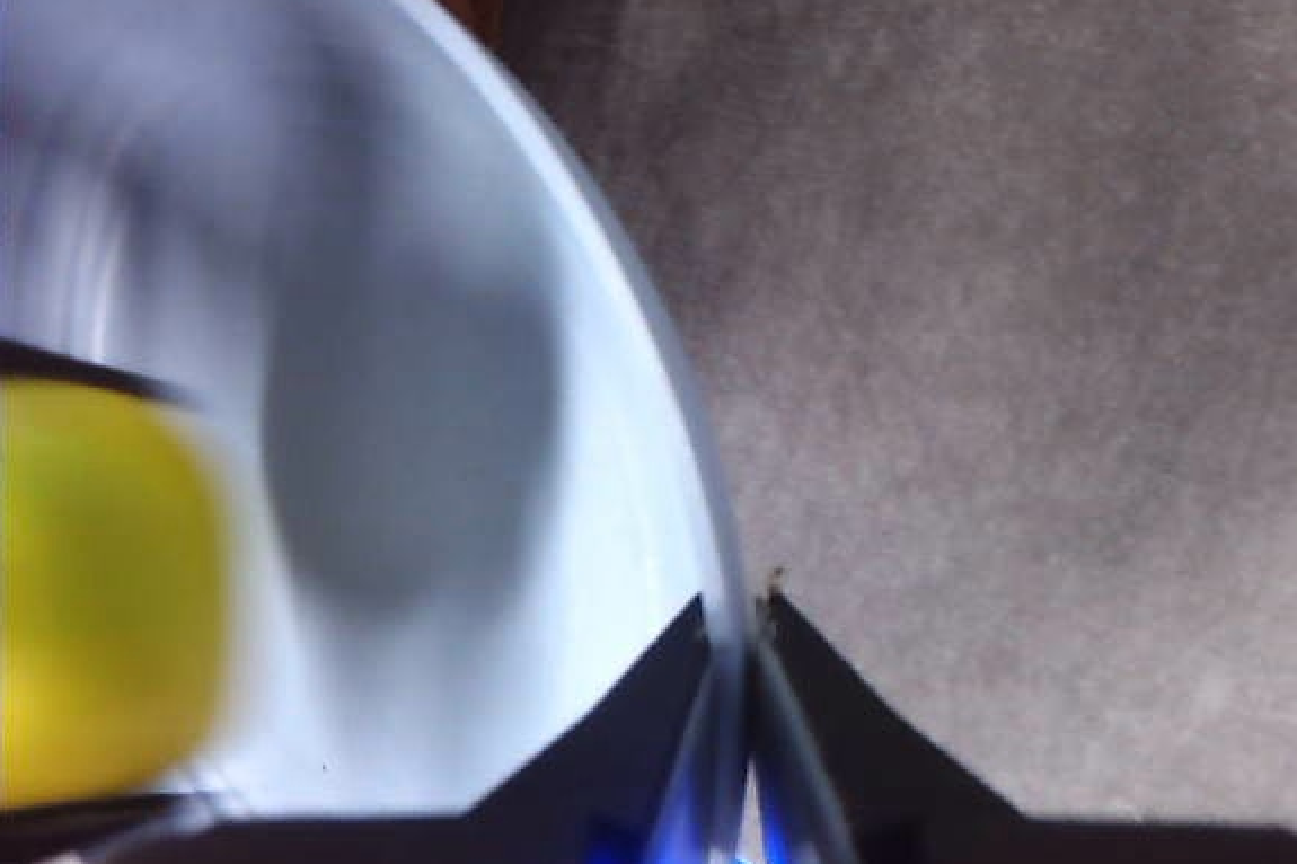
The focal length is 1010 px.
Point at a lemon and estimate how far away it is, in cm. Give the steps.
Location: (111, 533)
Edge pixels: (111, 393), (111, 790)
Size in pixels = 790 - 393 = 397 px
Real size ≈ 6.6 cm
Depth = focal length * real size / size in pixels = 1010 * 6.6 / 397 = 16.8 cm
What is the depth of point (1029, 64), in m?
0.24
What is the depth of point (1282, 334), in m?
0.21
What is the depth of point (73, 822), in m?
0.17
